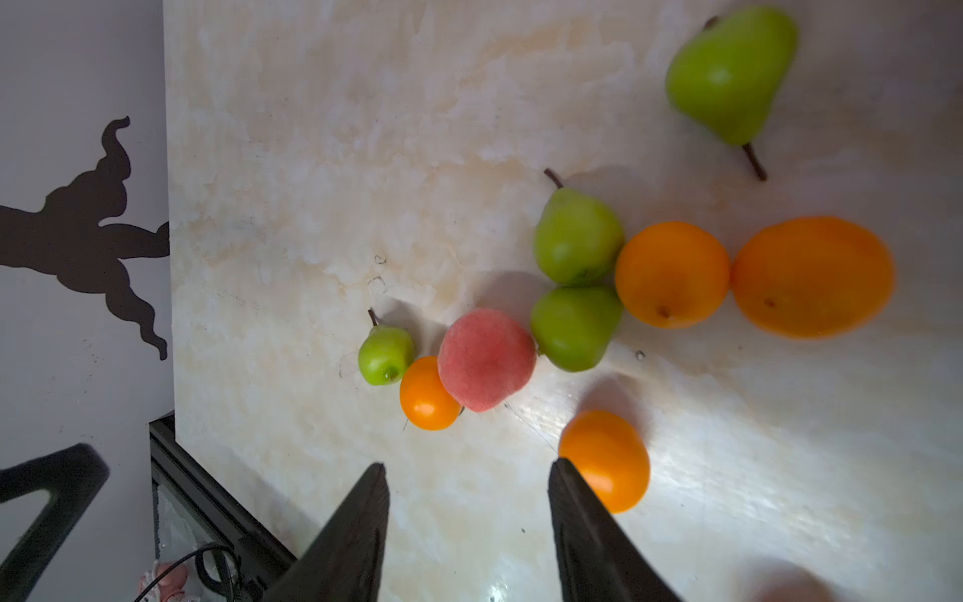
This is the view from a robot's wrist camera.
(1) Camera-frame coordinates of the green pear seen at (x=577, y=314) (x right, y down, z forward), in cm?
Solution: (3.8, 0.9, 11.9)
